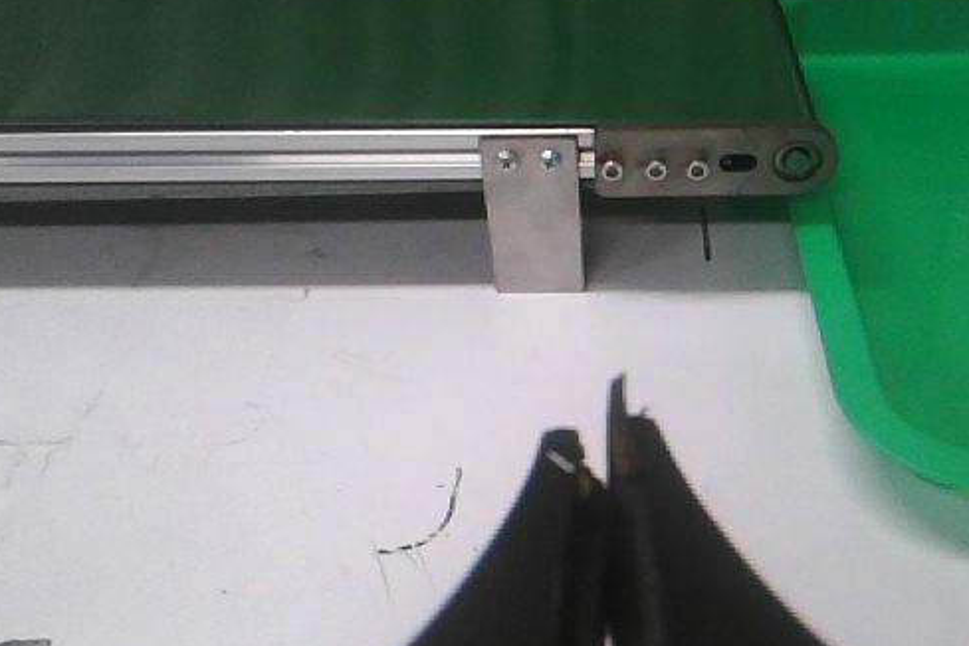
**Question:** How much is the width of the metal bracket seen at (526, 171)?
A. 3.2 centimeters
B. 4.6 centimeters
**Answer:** A

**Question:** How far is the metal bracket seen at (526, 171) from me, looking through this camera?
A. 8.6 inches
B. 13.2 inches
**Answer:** B

